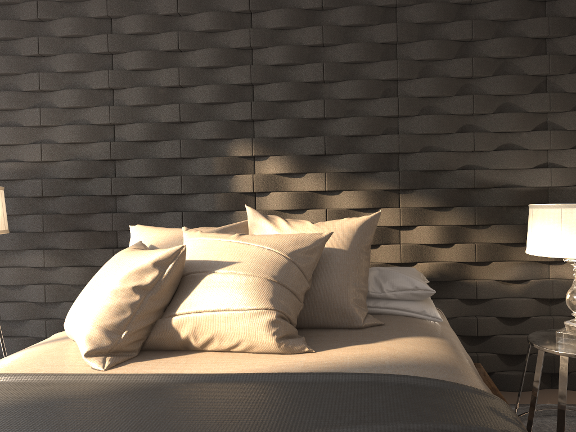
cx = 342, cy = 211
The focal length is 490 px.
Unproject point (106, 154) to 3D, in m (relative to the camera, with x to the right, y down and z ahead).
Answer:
(-1.31, -0.32, 2.76)

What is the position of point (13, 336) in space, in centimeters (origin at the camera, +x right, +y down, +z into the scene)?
(-189, 72, 284)

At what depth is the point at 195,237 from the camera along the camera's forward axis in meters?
1.96

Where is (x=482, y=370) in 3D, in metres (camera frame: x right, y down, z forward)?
(0.72, 0.81, 2.52)

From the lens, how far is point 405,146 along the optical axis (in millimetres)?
2667

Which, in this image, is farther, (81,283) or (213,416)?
(81,283)

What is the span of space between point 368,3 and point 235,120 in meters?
0.97

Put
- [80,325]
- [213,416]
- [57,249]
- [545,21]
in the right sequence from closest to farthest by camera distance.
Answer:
1. [213,416]
2. [80,325]
3. [545,21]
4. [57,249]

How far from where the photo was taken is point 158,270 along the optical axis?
1687 mm

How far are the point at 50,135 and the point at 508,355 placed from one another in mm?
2840

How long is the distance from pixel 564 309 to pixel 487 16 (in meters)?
1.63

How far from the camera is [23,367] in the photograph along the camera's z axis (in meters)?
1.61

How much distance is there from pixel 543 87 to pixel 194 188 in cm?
197

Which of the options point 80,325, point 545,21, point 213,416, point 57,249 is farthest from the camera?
point 57,249

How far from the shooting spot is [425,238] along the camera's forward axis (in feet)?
8.77

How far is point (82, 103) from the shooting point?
2.76m

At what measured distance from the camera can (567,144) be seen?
2634 millimetres

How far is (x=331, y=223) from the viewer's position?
2.16 meters

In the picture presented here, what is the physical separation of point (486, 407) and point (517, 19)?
2.14m

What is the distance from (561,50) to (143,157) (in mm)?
2360

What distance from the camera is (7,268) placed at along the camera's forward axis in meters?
2.79

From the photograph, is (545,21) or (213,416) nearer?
(213,416)
